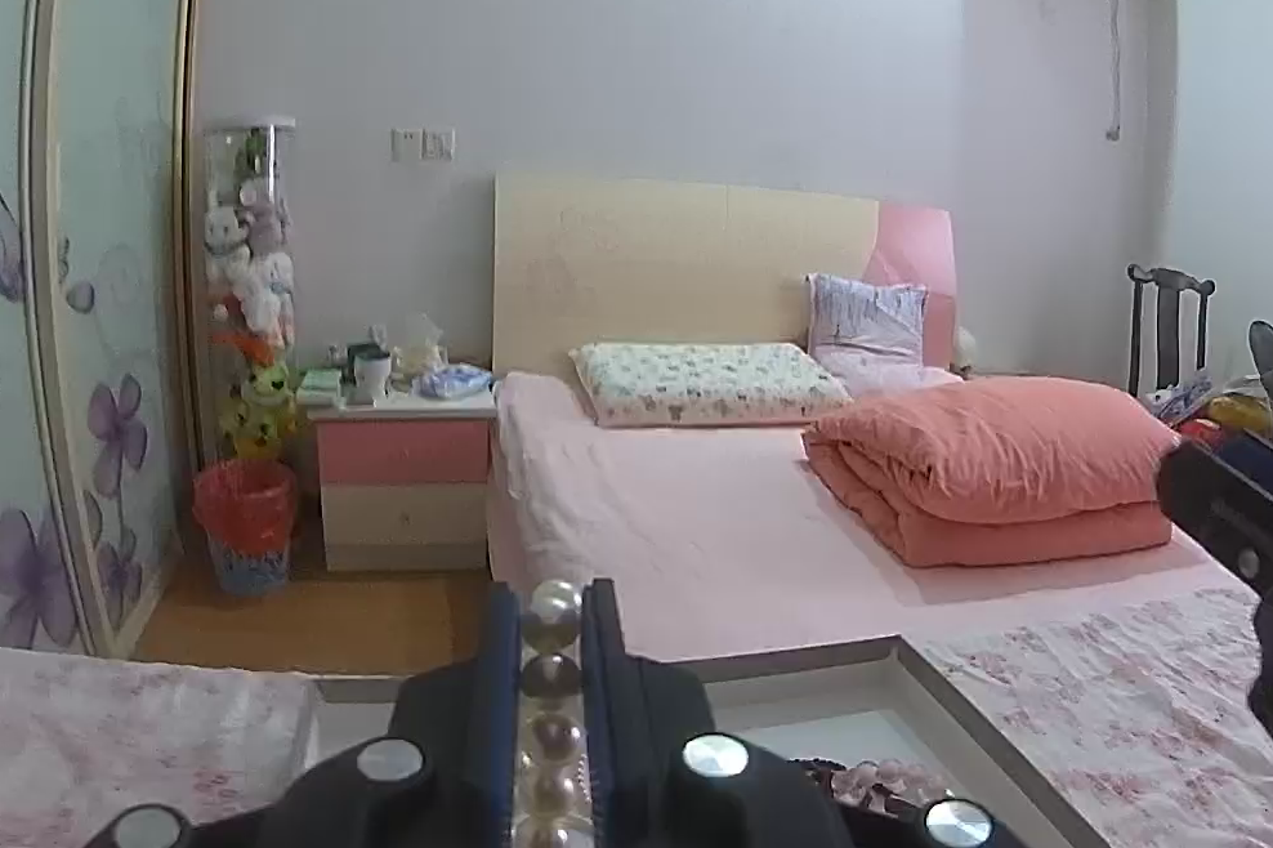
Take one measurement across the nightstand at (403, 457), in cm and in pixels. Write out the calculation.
Physical size ≈ 45.1 cm
Endpoints: (401, 393), (408, 568)
Size in the image = sqrt((408 - 401)^2 + (568 - 393)^2) = 175 px
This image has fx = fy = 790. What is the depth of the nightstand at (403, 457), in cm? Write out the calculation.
Depth = focal length * physical size / size in the image = 790 * 45.1 / 175 = 203.6 cm
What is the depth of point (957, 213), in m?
2.326
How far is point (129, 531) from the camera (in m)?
1.625
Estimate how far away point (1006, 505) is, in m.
1.121
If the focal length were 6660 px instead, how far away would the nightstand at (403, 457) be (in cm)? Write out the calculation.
Depth = focal length * physical size / size in the image = 6660 * 45.1 / 175 = 1716.4 cm
